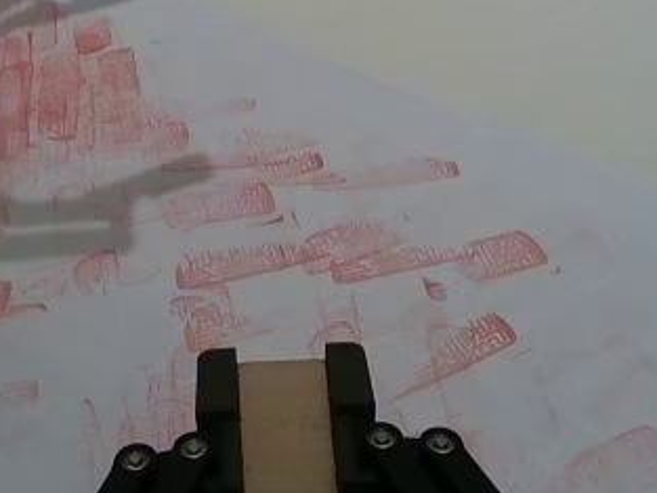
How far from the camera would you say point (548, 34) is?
I'd say 10.4 in.
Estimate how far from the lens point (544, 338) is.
About 8.3 in from the camera.
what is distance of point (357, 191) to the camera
Point (357, 191) sits about 9.2 in away.
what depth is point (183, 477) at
I'd say 5.8 in.
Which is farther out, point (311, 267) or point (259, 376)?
I'd go with point (311, 267).
